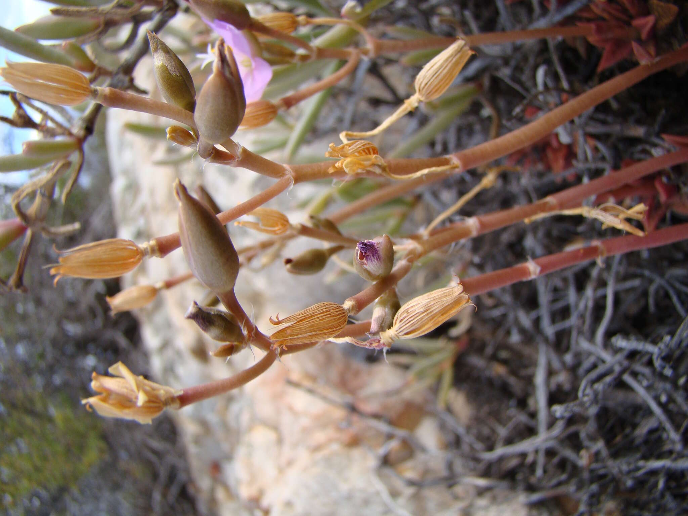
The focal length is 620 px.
In three-dimensional space, how far apart are the green seed pod at (219,102) and the dried flower remains at (129,395) (centimeters)? Round it. Number only.
3
Now determine: the pink flower or the green seed pod at (219,102), which is farther from the camera?
pink flower
Work out how long the green seed pod at (219,102) is. Report lengths in centimeters. Round it. Number only.
1
